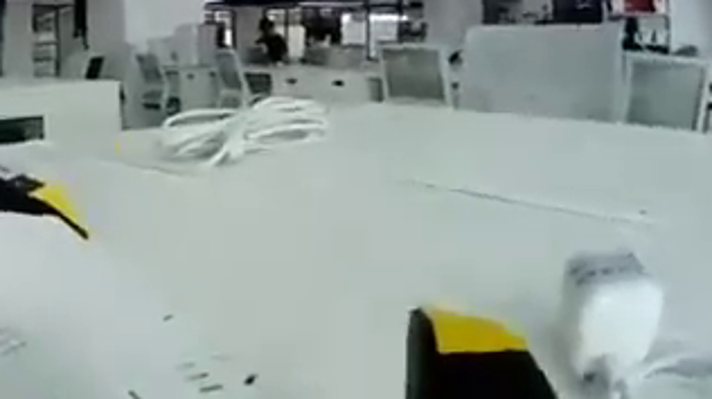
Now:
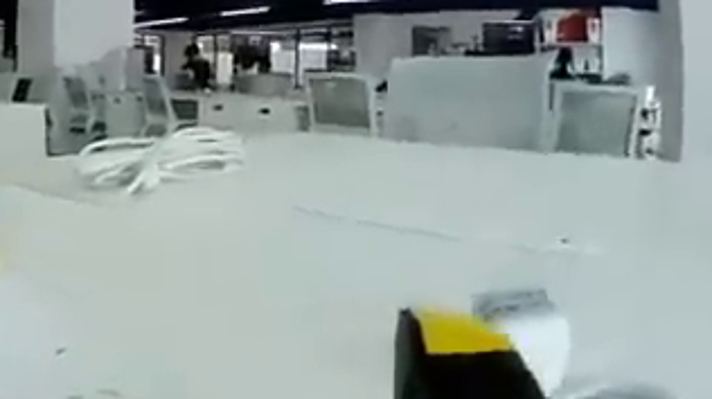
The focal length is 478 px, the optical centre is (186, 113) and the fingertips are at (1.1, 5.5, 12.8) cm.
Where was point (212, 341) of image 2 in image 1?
[311, 308]
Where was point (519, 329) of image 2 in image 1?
[610, 294]
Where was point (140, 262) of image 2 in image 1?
[233, 231]
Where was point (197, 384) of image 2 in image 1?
[296, 352]
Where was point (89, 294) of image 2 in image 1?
[183, 262]
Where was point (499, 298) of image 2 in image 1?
[593, 261]
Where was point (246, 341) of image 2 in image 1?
[344, 309]
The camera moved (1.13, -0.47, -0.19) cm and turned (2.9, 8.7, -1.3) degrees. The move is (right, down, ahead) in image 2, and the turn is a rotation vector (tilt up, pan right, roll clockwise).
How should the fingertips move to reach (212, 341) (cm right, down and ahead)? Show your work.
In image 1: (311, 308)
Lens distortion: too large to triangulate
Estimated depth ≈ 20.5 cm
Right of the camera ≈ 1.3 cm
Down from the camera ≈ 10.7 cm
Offset = (right, down, depth) - fingertips = (1.3, 10.7, 20.5) - (1.1, 5.5, 12.8) = (0.2, 5.2, 7.7) cm
Between the fingers? no
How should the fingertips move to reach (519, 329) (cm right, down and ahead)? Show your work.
In image 1: (610, 294)
Lens distortion: too large to triangulate
Estimated depth ≈ 12.6 cm
Right of the camera ≈ 11.9 cm
Down from the camera ≈ 7.7 cm
Offset = (right, down, depth) - fingertips = (11.9, 7.7, 12.6) - (1.1, 5.5, 12.8) = (10.8, 2.2, -0.2) cm
Between the fingers? no
